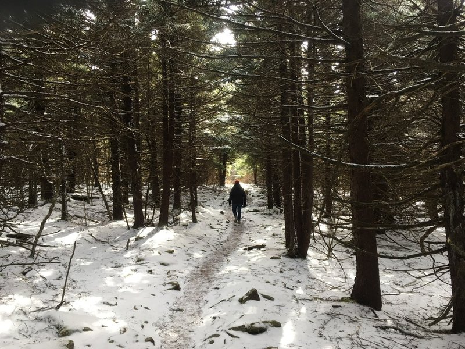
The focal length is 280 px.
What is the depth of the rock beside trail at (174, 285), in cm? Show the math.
Opposite edges: (166, 284), (180, 286)
True size ≈ 32.6 cm
Apparent size = √((180 - 166)² + (286 - 284)²) = 14 px
Distance from the camera = focal length × true size / apparent size = 280 × 32.6 / 14 = 652.0 cm
